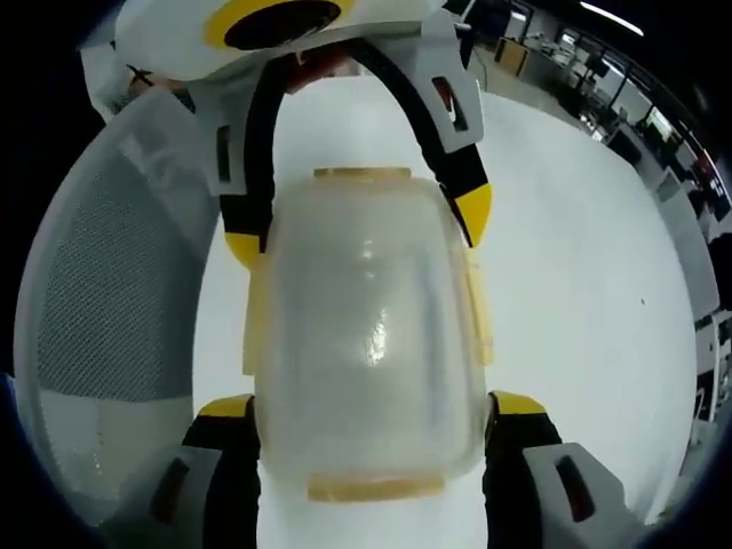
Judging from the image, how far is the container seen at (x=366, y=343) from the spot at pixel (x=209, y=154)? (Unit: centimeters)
Around 14.2 centimeters.

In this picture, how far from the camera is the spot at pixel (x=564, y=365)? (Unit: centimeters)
Somewhere near 16.9 centimeters.

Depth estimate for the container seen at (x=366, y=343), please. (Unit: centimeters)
15.4 centimeters, roughly.

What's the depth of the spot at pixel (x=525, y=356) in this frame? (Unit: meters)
Maybe 0.173 meters.

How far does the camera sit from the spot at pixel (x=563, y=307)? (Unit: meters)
0.192 meters from the camera.

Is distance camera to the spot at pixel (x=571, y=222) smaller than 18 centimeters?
No

